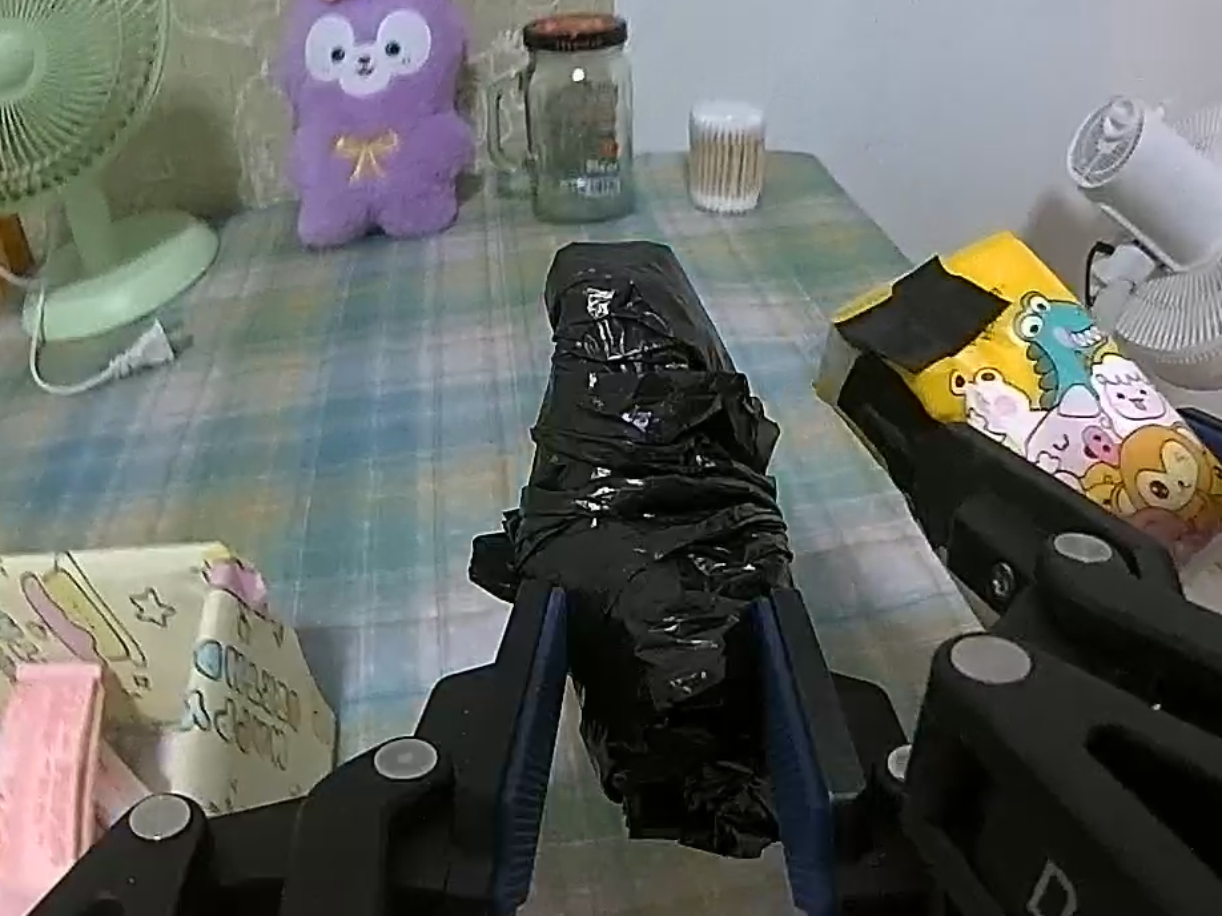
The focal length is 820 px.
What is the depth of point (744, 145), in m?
0.567
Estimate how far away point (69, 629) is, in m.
0.204
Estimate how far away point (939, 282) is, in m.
0.143
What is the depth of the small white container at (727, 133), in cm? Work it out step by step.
Real size ≈ 8.2 cm
Opposite edges: (726, 101), (726, 212)
Apparent size = 212 - 101 = 111 px
Depth = focal length × real size / apparent size = 820 × 8.2 / 111 = 60.6 cm
